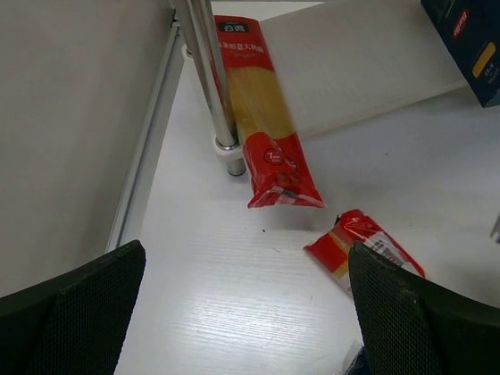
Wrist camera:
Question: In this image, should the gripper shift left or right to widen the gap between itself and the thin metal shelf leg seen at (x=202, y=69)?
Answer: right

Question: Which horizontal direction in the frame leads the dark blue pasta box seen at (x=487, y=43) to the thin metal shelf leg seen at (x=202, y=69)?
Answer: left

